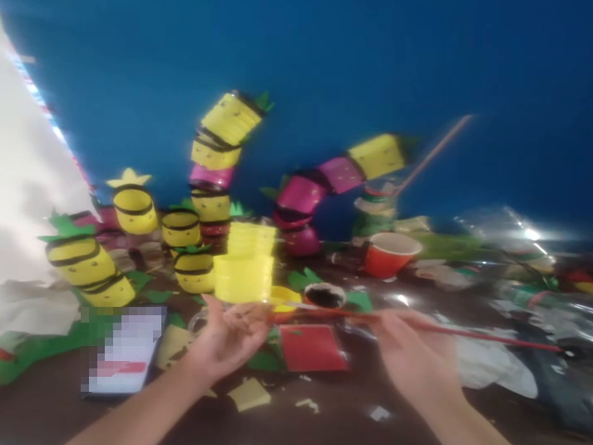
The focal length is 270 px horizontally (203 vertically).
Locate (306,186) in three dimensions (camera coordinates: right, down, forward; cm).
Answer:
(1.2, -7.0, 41.8)

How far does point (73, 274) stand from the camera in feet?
0.91

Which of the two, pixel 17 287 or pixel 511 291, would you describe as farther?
pixel 511 291

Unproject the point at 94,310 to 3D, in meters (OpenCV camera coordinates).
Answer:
(-0.291, 0.169, 0.319)

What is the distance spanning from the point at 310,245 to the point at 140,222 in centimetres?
30.3

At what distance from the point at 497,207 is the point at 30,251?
74.7 centimetres

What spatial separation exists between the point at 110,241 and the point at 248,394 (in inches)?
15.18

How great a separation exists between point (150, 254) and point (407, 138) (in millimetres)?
503

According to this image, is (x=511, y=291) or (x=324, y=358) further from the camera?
(x=511, y=291)

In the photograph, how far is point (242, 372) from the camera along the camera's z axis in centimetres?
30.4

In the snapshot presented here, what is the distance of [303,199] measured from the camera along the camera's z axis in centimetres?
42.7

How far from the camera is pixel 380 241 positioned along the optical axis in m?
0.48

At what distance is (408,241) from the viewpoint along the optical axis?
49.7cm

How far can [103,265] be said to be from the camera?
30.1cm

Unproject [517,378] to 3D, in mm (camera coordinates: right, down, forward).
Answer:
(246, 237, 347)

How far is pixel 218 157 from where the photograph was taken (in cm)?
38.3

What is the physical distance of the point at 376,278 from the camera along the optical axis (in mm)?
510

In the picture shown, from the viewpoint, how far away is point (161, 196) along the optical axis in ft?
1.38

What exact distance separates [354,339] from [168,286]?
0.32 metres

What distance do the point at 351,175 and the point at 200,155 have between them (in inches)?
8.80
